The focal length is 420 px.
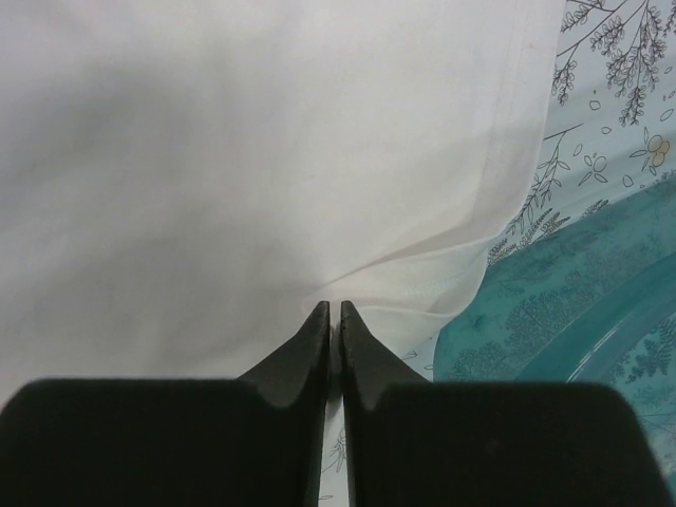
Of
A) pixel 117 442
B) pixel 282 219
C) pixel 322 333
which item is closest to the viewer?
pixel 117 442

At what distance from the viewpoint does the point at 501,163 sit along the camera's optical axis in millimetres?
180

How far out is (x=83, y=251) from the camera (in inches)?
5.34

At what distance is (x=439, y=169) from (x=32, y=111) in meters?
0.141

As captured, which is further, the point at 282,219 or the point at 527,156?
the point at 527,156

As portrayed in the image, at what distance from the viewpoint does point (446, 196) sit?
0.579 feet

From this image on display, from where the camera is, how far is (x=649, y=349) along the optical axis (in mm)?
265

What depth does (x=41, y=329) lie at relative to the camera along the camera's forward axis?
5.46 inches

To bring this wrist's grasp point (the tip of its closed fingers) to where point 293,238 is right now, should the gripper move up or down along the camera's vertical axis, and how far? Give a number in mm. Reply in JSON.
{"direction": "up", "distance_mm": 27}

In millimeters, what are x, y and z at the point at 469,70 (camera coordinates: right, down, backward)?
(51, -74, -162)

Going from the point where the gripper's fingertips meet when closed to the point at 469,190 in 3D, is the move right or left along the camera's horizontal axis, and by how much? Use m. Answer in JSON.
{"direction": "right", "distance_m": 0.058}

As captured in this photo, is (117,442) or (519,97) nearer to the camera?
(117,442)

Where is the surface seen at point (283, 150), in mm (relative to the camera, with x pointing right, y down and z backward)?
(-19, -38, -147)

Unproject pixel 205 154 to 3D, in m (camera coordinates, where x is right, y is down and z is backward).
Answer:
(-0.045, -0.035, -0.139)

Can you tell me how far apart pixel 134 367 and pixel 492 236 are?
15.4 centimetres

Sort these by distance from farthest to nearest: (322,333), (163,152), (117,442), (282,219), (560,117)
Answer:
(560,117) → (282,219) → (163,152) → (322,333) → (117,442)

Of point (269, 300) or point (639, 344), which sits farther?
point (639, 344)

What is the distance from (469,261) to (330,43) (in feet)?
0.343

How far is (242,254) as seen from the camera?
0.506ft

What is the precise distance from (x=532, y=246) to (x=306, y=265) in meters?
0.115

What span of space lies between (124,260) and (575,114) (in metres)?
0.197

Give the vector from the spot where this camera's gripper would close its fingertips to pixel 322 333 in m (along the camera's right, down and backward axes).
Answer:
(-0.003, 0.001, 0.038)

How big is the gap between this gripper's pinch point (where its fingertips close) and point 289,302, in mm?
26

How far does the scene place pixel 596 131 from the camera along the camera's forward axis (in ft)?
0.635

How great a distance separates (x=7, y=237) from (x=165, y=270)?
47 millimetres

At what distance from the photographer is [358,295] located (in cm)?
17.2

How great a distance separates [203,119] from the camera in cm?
13.5
